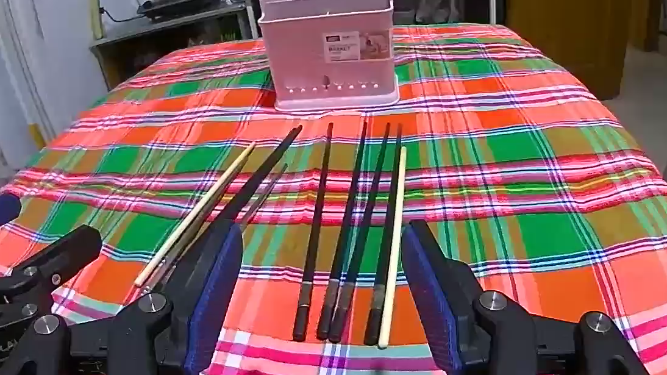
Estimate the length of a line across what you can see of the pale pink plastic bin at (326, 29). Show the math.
True span ≈ 13.8 cm
Opposite edges: (265, 46), (391, 37)
Span in pixels = √((391 - 265)² + (46 - 37)²) = 126 px
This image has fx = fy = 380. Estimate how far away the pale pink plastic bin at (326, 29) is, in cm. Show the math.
Depth = focal length × true span / span in pixels = 380 × 13.8 / 126 = 41.6 cm
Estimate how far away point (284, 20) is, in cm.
38.5
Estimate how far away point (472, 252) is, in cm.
21.7
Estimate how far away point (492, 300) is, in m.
0.07
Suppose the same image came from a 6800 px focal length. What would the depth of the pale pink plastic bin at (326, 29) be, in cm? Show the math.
Depth = focal length × true span / span in pixels = 6800 × 13.8 / 126 = 744.8 cm
